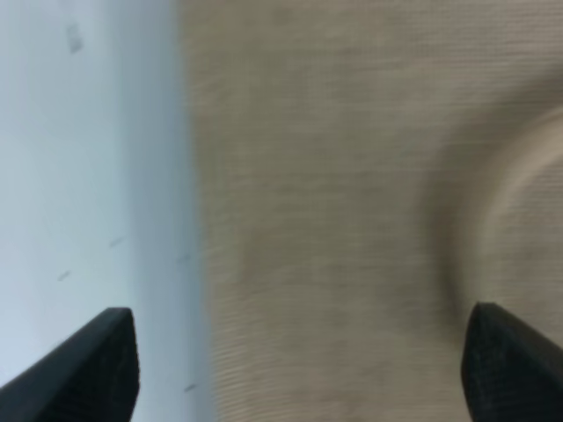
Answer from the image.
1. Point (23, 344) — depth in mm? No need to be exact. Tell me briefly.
Looks like 260 millimetres.
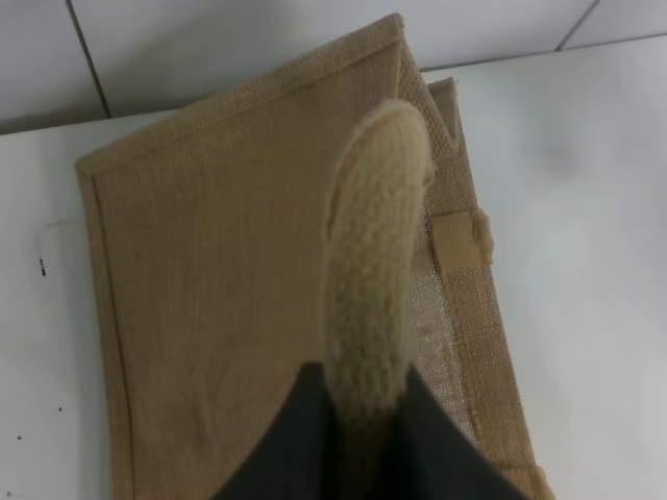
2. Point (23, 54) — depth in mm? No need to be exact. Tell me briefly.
Looks like 450 millimetres.
